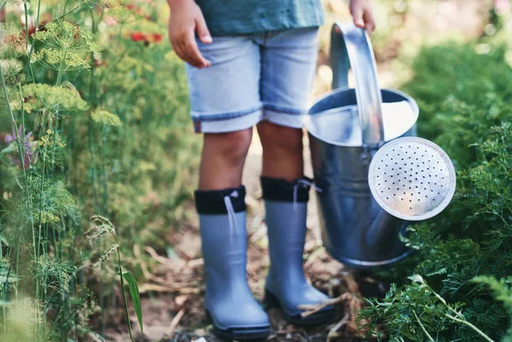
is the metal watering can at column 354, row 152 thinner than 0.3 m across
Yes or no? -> Yes.
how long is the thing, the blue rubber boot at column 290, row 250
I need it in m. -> 0.24
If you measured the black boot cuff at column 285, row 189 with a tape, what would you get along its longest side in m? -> 0.08
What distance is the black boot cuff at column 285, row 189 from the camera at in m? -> 1.45
